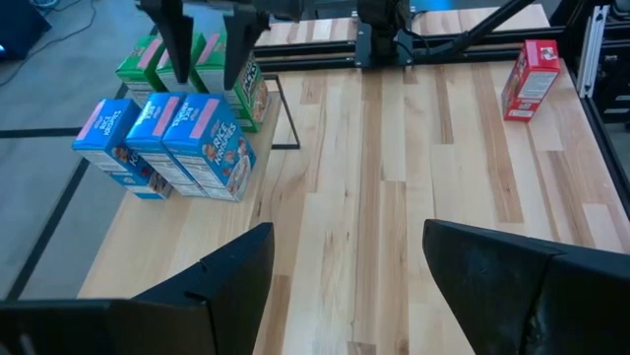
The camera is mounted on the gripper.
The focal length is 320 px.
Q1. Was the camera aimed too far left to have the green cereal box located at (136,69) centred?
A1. No.

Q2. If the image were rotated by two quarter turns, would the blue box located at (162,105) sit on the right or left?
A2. Right.

